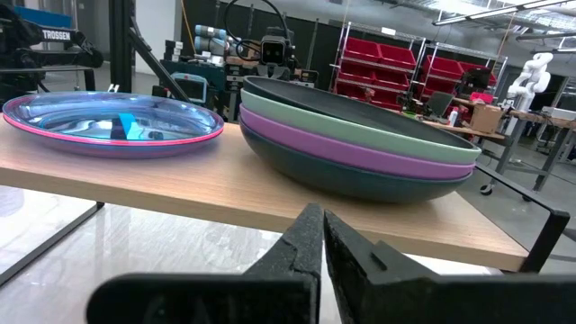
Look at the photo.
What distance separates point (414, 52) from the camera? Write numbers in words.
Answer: thirteen feet
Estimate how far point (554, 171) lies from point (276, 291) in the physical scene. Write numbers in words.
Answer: sixteen feet
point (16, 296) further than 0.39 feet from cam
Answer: yep
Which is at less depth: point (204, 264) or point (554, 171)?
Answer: point (204, 264)
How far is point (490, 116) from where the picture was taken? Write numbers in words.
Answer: ten feet
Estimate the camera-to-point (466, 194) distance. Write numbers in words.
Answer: ten feet
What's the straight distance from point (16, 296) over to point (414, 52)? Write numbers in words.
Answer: fifteen feet
